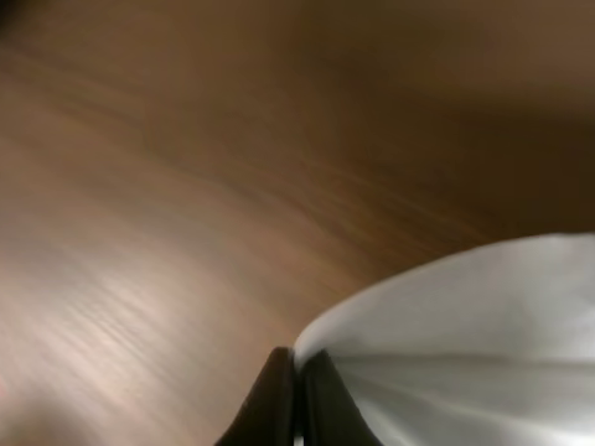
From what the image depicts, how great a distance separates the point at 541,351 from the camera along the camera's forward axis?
16.8 centimetres

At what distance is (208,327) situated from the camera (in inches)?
9.36

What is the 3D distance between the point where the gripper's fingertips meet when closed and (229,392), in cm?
15.4

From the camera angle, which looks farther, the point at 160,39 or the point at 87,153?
the point at 87,153

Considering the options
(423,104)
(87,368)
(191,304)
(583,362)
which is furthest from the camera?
(87,368)

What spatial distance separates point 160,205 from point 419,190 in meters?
0.159

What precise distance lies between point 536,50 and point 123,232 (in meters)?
0.254

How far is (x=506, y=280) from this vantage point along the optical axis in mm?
173

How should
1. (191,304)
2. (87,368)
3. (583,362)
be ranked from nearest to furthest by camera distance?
(583,362)
(191,304)
(87,368)

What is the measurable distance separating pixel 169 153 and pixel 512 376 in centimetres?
22.2

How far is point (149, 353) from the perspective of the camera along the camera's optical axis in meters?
0.256

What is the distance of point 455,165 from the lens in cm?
18.5

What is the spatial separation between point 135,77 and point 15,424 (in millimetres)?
280

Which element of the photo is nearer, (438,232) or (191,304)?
(438,232)

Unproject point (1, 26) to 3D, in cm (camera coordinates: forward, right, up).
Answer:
(33.5, -24.9, 16.5)

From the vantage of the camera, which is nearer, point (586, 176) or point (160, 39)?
point (586, 176)

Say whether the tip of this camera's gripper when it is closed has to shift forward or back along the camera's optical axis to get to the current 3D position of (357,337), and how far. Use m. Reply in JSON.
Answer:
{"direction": "forward", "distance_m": 0.104}

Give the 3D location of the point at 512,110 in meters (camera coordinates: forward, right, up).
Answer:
(0.176, 0.095, 0.049)

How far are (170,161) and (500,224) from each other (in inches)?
7.51

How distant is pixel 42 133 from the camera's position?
308 millimetres

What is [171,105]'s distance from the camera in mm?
256

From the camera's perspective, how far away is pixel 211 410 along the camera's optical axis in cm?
23.5

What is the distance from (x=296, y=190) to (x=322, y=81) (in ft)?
0.195

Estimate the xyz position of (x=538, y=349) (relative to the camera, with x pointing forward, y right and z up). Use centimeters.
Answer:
(16.8, 10.2, -5.3)

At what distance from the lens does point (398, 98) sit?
0.197m

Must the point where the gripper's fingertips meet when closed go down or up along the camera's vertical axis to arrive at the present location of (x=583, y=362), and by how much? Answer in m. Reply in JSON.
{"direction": "down", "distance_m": 0.022}

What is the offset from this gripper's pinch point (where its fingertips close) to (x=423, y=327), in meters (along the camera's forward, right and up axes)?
(0.091, 0.059, -0.014)
